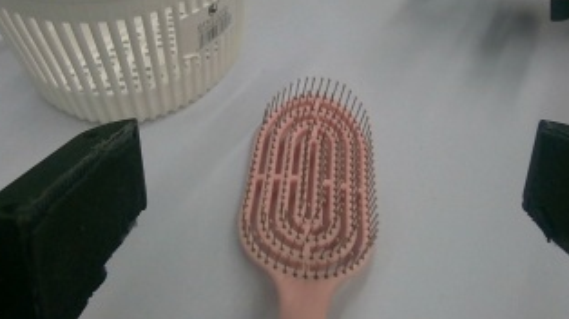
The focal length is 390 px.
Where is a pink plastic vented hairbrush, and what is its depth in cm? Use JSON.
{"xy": [308, 211], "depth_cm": 21.0}
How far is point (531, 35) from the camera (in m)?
0.372
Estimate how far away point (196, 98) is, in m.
0.271
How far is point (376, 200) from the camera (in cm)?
23.3
